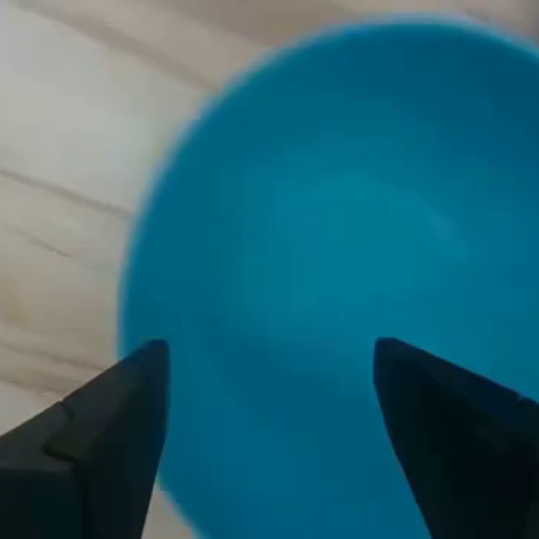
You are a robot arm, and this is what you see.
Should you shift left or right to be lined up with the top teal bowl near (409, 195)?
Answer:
right
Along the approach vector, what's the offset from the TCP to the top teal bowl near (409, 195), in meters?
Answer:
around 0.088 meters
